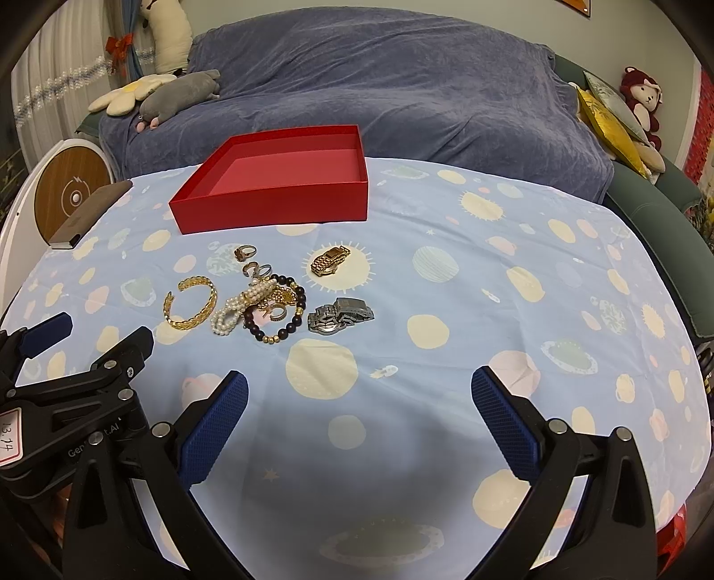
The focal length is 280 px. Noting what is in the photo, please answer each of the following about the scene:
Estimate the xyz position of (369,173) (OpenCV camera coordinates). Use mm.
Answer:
(18, -173, 385)

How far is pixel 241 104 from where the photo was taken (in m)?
0.818

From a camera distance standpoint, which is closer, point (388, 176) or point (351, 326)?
point (351, 326)

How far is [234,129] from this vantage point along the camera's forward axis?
76.4 centimetres

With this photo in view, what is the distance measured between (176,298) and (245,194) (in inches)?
5.15

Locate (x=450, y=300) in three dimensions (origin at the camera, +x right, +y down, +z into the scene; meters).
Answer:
(0.083, 0.009, 0.235)

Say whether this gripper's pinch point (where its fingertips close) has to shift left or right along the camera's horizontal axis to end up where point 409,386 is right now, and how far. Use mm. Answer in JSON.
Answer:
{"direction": "right", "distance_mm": 36}

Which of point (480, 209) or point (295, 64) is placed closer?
point (480, 209)

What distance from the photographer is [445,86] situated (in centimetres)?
89.0

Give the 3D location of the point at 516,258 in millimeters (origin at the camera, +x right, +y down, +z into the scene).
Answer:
(180, -35, 274)

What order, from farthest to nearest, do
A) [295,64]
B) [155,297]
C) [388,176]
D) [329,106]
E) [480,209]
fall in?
[295,64]
[329,106]
[388,176]
[480,209]
[155,297]

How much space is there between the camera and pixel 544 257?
0.279 meters

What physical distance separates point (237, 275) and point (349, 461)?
195 millimetres

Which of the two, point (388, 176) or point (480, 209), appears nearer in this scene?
point (480, 209)

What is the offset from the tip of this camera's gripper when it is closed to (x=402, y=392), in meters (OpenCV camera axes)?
(0.030, 0.034, 0.050)

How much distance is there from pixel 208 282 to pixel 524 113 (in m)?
1.236

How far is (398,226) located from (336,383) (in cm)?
19.0

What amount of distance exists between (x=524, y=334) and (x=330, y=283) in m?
0.182

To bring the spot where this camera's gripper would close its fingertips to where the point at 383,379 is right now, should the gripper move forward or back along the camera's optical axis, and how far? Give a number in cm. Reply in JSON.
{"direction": "forward", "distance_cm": 5.7}

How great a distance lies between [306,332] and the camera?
8.34 inches

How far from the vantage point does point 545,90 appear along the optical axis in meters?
0.832

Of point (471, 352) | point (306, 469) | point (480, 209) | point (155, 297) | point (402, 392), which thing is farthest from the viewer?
point (480, 209)

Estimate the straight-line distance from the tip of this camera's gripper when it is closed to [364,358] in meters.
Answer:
0.070

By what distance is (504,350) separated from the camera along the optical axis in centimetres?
20.1

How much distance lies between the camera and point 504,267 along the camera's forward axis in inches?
10.37

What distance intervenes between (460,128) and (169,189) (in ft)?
2.688

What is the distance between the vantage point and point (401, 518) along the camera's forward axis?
122mm
